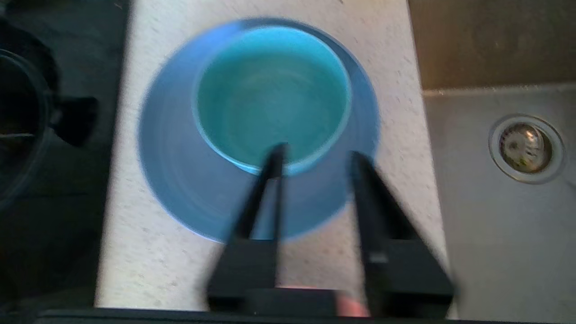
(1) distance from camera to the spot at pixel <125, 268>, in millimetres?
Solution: about 217 mm
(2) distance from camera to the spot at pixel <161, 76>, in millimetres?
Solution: about 240 mm
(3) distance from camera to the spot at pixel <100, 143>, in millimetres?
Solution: about 248 mm
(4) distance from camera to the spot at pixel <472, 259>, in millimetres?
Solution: about 422 mm
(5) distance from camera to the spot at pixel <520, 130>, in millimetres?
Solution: about 464 mm
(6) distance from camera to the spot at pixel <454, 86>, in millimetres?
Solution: about 469 mm
